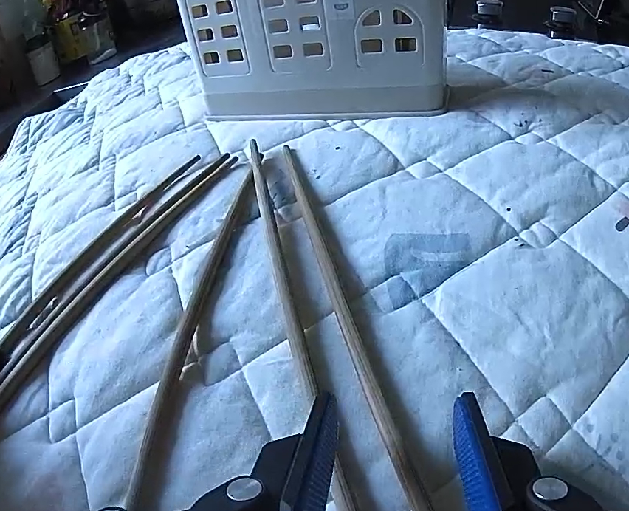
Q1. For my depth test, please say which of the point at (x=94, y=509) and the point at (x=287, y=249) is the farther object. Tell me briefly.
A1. The point at (x=287, y=249), it's more distant.

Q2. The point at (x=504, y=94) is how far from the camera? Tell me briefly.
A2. Maybe 31.4 centimeters.

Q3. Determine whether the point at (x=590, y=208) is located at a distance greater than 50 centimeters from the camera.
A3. No

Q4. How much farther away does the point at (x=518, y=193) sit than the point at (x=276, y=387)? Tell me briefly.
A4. by 5.8 centimeters

